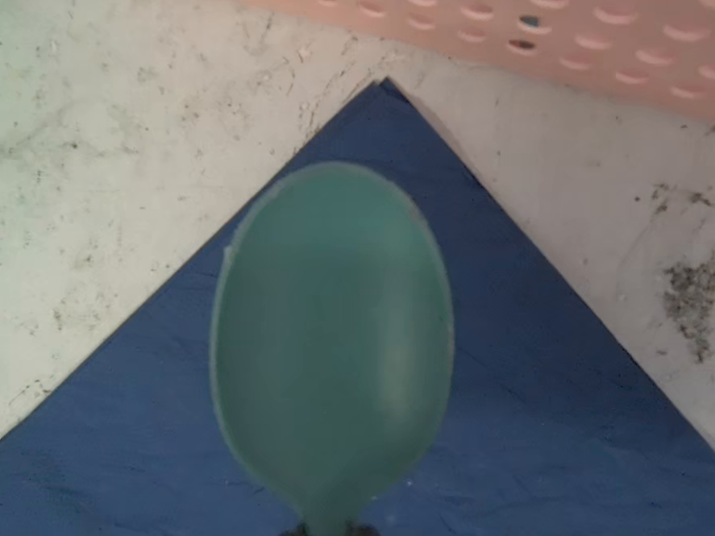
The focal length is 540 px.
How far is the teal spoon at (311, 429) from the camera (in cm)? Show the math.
Physical size ≈ 3.4 cm
Edges: (220, 422), (433, 440)
Size in pixels = √((433 - 220)² + (440 - 422)²) = 214 px
Distance = focal length · physical size / size in pixels = 540 · 3.4 / 214 = 8.6 cm
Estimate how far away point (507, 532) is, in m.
0.163
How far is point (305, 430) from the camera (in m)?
0.085
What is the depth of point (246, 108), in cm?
18.9
